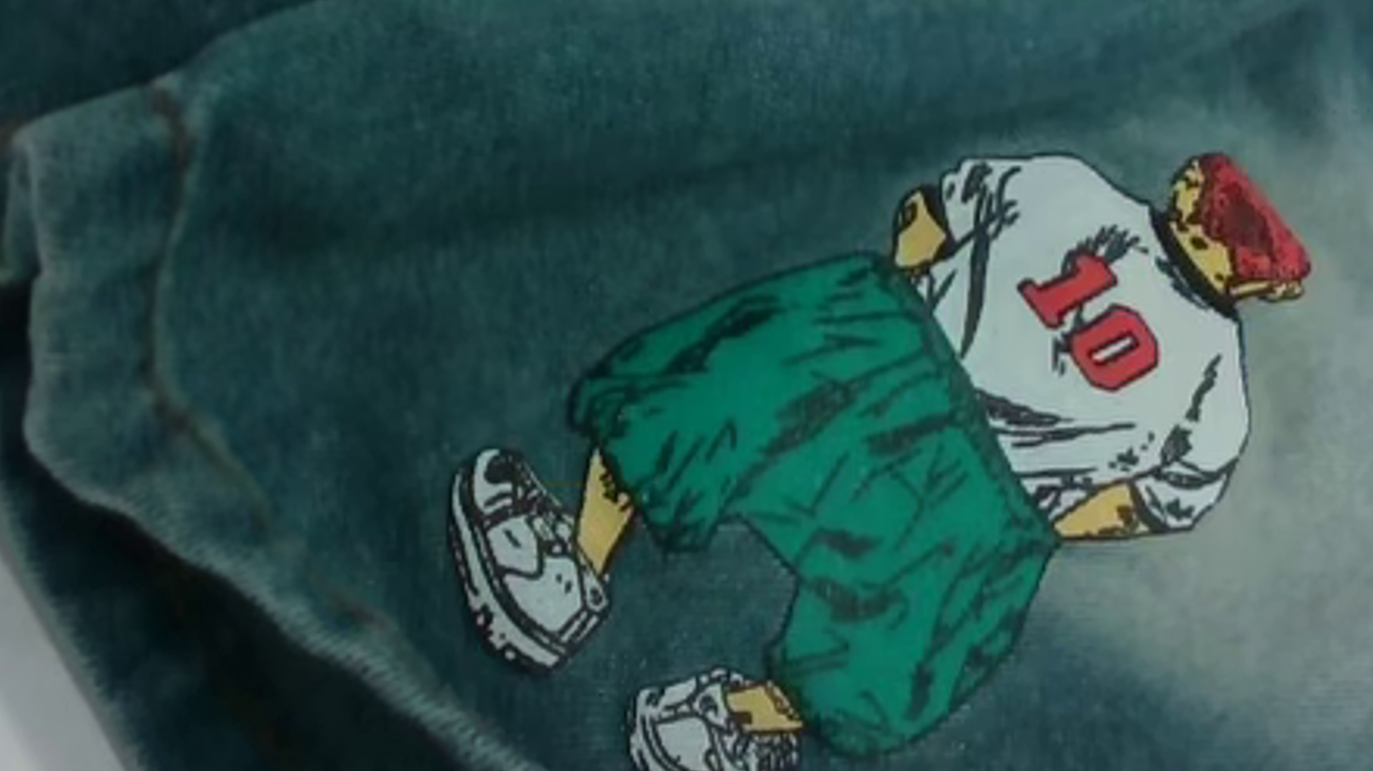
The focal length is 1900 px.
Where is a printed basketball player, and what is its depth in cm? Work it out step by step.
Pixel: (1003, 391)
Endpoints: (768, 279), (1024, 614)
Apparent size = sqrt((1024 - 768)^2 + (614 - 279)^2) = 422 px
Physical size: about 5.3 cm
Depth = focal length * physical size / apparent size = 1900 * 5.3 / 422 = 23.9 cm
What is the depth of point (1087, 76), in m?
0.277
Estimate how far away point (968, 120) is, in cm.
26.8
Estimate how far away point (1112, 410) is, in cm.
26.3
